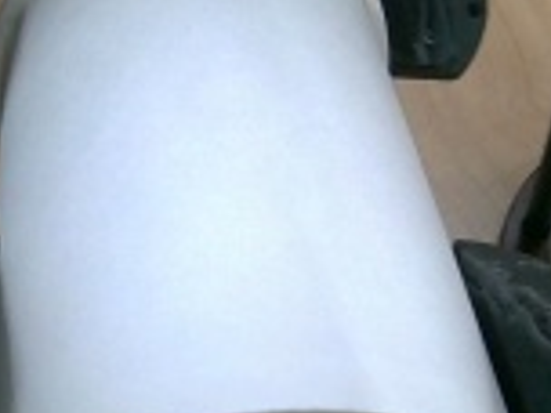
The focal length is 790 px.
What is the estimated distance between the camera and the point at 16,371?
2.84 inches

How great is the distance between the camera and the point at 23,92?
0.101 metres

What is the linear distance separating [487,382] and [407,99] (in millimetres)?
207

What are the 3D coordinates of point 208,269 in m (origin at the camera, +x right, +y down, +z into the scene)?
(-0.006, 0.006, 0.069)

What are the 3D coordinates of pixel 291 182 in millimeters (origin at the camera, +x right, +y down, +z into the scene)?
(1, -2, 77)

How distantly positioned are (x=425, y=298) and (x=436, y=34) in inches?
3.13

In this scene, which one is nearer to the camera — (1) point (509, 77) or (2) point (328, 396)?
(2) point (328, 396)

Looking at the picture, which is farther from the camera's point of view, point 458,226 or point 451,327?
point 458,226

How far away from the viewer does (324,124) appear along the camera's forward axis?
8.5 cm

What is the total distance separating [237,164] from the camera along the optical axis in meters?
0.077

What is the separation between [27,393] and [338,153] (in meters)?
0.039

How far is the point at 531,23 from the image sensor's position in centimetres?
29.3

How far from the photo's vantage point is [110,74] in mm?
87

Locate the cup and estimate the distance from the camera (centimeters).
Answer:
[226, 240], 7.1 centimeters

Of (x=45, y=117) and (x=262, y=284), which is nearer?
(x=262, y=284)

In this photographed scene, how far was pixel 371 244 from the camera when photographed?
0.076 metres

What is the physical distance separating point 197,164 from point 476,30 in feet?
0.275

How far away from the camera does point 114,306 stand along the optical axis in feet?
0.224
